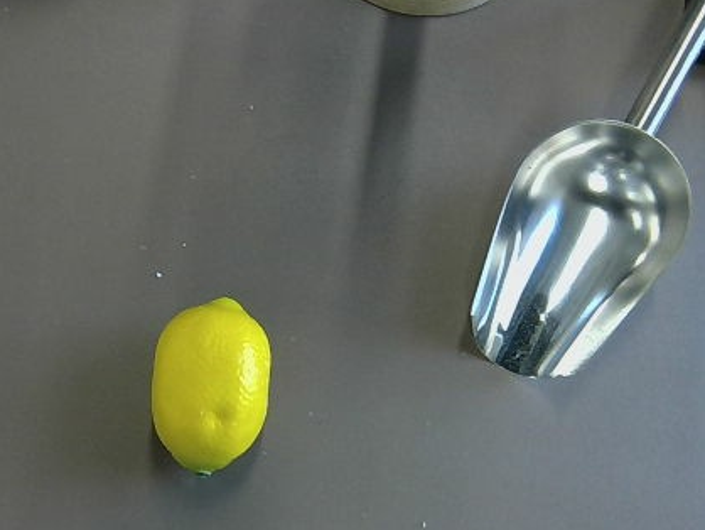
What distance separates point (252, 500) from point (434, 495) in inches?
4.00

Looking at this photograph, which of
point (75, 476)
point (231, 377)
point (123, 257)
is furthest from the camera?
point (123, 257)

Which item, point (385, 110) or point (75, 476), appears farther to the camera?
point (385, 110)

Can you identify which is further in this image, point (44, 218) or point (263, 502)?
point (44, 218)

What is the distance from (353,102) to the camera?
49.1 cm

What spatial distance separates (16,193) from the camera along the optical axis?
0.460 metres

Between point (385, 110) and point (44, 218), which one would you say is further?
point (385, 110)

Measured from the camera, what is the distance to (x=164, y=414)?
38.7 cm

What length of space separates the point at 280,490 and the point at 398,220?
0.173 metres

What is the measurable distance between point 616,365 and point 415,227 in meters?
0.142

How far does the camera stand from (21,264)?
0.449m

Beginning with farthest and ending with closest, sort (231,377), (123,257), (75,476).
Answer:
(123,257)
(75,476)
(231,377)

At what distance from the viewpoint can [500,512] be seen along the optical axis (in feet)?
1.425

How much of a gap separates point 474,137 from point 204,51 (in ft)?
0.581

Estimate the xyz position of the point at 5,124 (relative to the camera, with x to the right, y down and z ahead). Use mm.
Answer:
(-212, -86, 470)

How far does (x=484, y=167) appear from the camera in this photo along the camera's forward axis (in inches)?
19.14

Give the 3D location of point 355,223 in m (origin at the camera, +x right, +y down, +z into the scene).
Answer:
(0.001, -0.025, 0.471)

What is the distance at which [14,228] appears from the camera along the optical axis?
1.490 feet

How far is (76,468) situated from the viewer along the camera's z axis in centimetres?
42.2

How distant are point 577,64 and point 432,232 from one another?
146mm

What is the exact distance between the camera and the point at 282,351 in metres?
0.448

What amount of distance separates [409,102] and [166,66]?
153 millimetres

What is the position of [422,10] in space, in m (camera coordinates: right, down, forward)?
(0.044, -0.161, 0.507)
